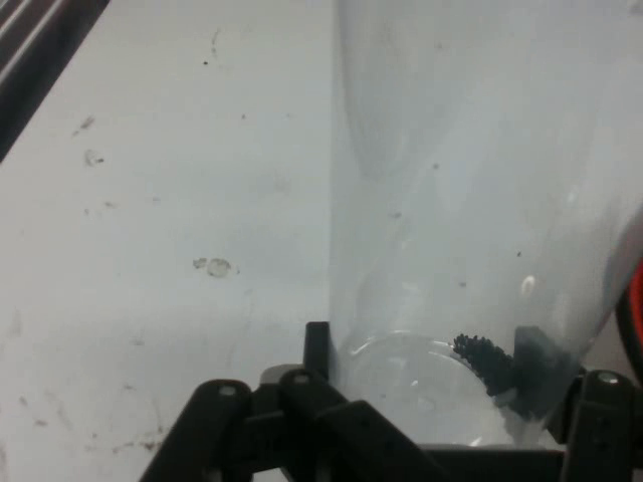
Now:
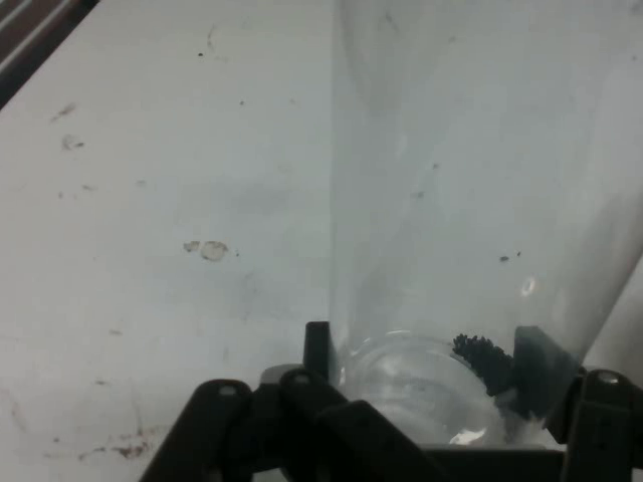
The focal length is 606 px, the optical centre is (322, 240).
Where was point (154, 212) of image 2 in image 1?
[166, 229]
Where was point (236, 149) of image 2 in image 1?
[238, 165]
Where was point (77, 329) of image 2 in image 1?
[106, 340]
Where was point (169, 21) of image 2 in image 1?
[176, 24]
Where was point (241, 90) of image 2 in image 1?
[243, 102]
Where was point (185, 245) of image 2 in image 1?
[194, 262]
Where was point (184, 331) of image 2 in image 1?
[194, 342]
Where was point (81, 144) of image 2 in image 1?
[102, 160]
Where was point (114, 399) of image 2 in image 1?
[138, 401]
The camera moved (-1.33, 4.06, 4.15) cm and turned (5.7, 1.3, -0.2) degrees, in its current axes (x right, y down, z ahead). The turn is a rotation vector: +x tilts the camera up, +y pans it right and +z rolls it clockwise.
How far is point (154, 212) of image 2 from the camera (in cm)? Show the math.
Same point in image 1: (166, 229)
Lens distortion: small
With the camera's turn undone = (166, 229) rotated by (-5.7, -1.3, 0.2) degrees = (151, 289)
Disparity in y = 289 - 212 = 77 px
Pixels from centre = 289 - 240 = 49 px
Depth = (focal length * move down - pixels from centre * move ahead) / disparity = (606 * 4.06 - 49 * 4.15) / 77 = (2460.36 - 203.35) / 77 = 2257.01 / 77 = 29.3 cm
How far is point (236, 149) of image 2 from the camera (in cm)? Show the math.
Same point in image 1: (238, 165)
Lens distortion: small
With the camera's turn undone = (238, 165) rotated by (-5.7, -1.3, 0.2) degrees = (225, 225)
Disparity in y = 225 - 149 = 76 px
Pixels from centre = 225 - 240 = -15 px
Depth = (focal length * move down - pixels from centre * move ahead) / disparity = (606 * 4.06 - (-15) * 4.15) / 76 = (2460.36 - (-62.25)) / 76 = 2522.61 / 76 = 33.2 cm
